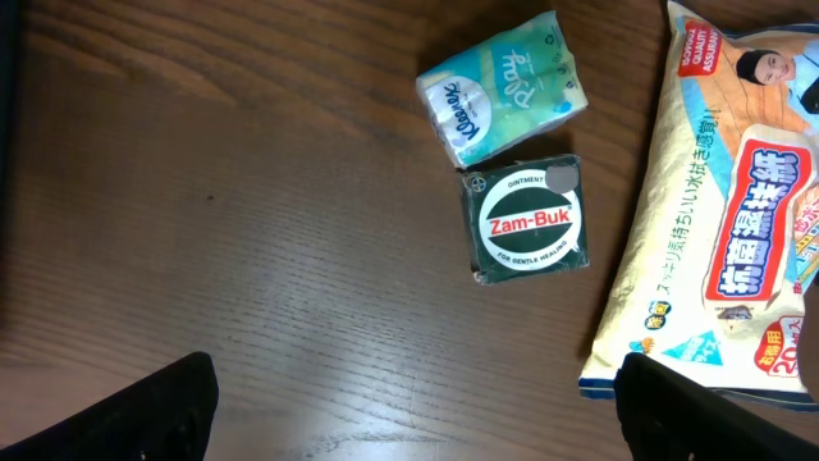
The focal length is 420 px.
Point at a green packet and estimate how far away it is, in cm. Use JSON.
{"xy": [502, 91], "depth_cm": 20.3}
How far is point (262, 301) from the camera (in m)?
0.254
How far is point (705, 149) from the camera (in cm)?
20.1
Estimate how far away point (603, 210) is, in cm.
25.0
